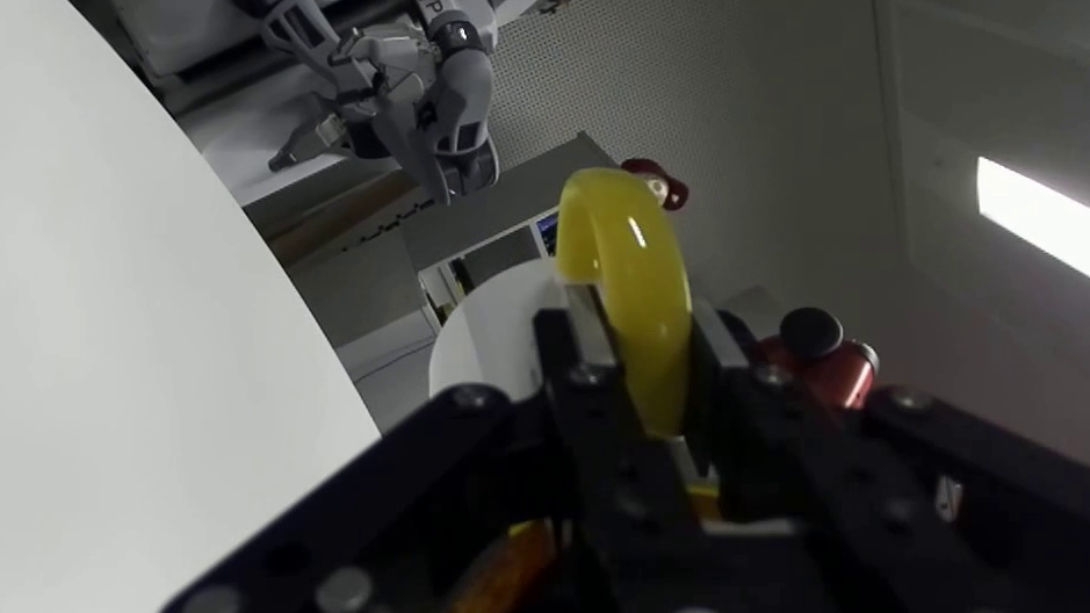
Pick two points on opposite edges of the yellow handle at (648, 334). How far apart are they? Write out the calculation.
Actual span ≈ 6.0 cm
Opposite edges: (584, 170), (683, 423)
Span in pixels = √((683 − 584)² + (423 − 170)²) = 272 px
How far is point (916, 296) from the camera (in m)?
3.234
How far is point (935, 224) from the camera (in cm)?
280.3
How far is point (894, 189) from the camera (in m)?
3.152
